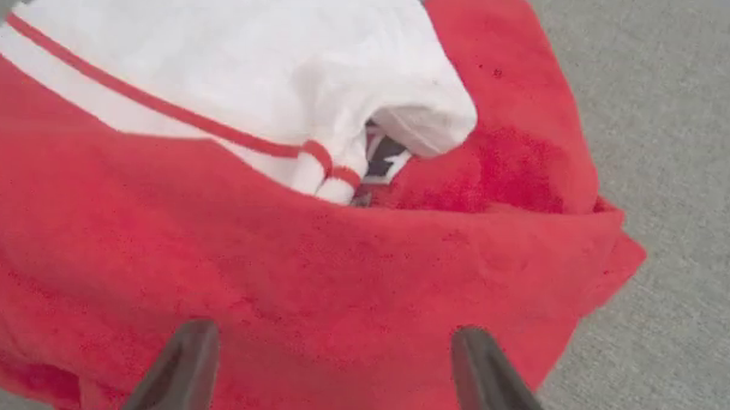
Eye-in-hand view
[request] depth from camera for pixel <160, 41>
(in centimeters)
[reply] Its depth is about 17.1 cm.
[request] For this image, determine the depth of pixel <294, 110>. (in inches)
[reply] That's 6.3 in.
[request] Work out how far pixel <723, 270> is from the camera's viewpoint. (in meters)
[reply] 0.225 m, roughly.
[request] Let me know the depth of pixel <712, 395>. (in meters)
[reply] I'd say 0.200 m.
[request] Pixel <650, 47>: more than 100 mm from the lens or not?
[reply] Yes.
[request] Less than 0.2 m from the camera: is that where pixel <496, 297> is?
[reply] Yes.
